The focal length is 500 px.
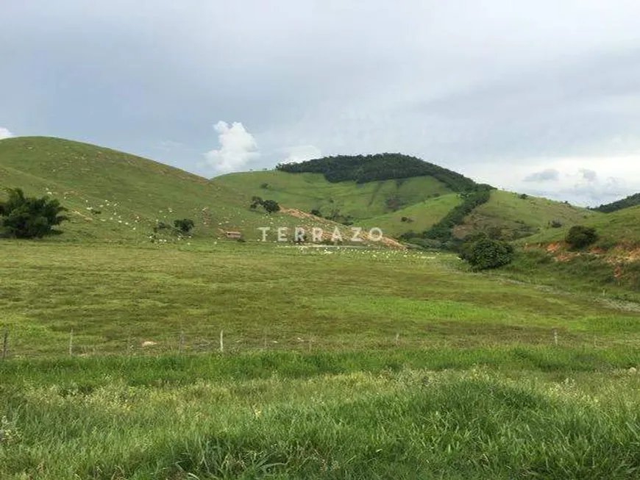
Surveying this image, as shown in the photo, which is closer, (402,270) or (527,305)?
(527,305)

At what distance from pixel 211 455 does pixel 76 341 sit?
20.2 metres

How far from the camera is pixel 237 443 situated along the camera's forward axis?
4.87 m

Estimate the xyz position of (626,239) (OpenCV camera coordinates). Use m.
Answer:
(36.62, -0.09, 59.81)

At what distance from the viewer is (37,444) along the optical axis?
521cm

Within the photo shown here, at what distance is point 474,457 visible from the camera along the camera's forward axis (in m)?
4.97

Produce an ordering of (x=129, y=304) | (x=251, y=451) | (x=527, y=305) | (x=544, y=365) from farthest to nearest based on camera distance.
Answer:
(x=527, y=305), (x=129, y=304), (x=544, y=365), (x=251, y=451)

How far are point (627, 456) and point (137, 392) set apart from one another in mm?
9389

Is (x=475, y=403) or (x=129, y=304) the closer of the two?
(x=475, y=403)

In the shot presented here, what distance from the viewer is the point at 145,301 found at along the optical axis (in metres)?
34.2

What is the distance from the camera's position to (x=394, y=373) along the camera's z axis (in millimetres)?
14672

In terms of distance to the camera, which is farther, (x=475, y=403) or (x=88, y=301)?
(x=88, y=301)

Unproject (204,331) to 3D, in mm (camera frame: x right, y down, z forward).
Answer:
(-5880, 4697, 25562)

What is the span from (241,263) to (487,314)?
37.8 meters

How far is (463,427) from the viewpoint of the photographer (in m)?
5.79

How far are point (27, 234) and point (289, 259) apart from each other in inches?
1570

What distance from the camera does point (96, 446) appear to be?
17.0 feet

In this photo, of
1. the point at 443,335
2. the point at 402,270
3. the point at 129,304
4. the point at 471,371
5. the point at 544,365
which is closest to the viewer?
the point at 471,371

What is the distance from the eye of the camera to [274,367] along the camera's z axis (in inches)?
616

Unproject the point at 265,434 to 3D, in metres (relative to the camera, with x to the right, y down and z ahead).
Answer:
(-0.54, 1.95, 5.02)

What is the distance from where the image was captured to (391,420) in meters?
6.06

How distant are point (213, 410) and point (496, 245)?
69.3 meters

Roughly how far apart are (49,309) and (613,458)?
31124mm
